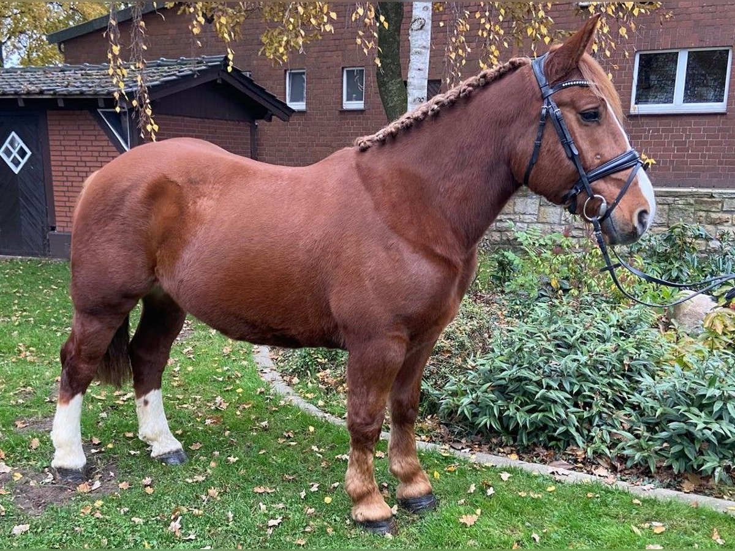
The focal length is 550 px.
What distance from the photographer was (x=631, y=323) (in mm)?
4715

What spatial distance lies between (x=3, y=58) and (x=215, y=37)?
1321 cm

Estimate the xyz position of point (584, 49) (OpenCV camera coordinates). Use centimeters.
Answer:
(92, -95, 233)

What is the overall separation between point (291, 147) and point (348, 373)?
12.0m

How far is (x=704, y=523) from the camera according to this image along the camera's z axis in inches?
120

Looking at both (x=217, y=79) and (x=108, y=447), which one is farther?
(x=217, y=79)

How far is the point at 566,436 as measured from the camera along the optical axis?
387 centimetres

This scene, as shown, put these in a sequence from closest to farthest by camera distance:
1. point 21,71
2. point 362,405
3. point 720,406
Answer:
point 362,405 → point 720,406 → point 21,71

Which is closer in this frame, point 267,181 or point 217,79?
point 267,181

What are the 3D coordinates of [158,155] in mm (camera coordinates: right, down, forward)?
(-1250, -718, 3305)

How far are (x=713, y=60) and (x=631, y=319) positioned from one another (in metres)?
8.16

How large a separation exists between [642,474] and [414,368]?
72.3 inches

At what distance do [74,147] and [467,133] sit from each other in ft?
35.0

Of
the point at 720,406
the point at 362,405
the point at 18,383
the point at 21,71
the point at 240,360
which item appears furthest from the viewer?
the point at 21,71

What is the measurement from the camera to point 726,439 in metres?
3.50

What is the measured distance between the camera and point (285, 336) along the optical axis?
9.93 feet

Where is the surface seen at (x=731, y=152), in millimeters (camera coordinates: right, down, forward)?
(6744, -2274, 10211)

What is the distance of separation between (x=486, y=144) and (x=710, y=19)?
10011mm

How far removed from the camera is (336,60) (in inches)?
518

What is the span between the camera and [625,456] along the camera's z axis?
380 centimetres

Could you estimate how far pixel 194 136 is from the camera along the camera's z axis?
11586 millimetres

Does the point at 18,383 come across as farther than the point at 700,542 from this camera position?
Yes

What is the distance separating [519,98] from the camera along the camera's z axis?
8.20 ft
